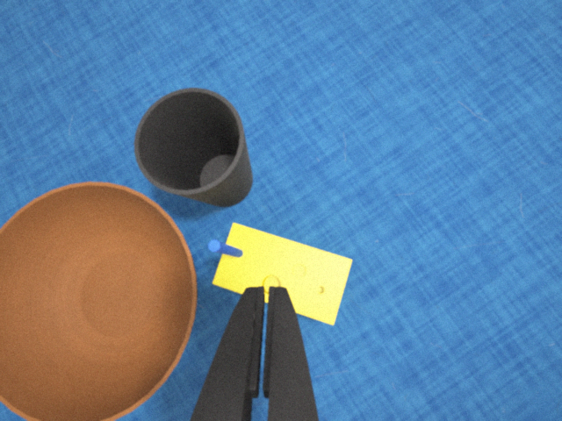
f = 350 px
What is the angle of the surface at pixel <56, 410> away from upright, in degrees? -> ~18 deg.
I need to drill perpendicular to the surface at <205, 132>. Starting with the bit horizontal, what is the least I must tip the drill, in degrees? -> ~7 deg.
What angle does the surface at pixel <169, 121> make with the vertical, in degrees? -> ~7 deg.
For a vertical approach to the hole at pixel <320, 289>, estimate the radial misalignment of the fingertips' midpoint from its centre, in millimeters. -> ~21 mm.
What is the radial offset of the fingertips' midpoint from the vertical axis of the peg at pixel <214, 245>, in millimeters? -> ~45 mm.
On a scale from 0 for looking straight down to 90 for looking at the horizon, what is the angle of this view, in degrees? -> ~12 deg.
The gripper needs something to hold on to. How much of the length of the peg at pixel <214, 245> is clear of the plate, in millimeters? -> ~66 mm.
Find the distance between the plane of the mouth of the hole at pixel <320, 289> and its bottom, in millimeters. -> ~9 mm.
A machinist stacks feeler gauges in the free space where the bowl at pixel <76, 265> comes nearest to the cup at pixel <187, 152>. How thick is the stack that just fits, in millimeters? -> ~18 mm.
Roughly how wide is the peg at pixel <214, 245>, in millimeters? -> ~7 mm.
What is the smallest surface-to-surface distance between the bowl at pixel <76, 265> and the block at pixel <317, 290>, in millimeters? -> ~12 mm.
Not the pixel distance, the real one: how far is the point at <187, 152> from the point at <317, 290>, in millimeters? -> ~159 mm.
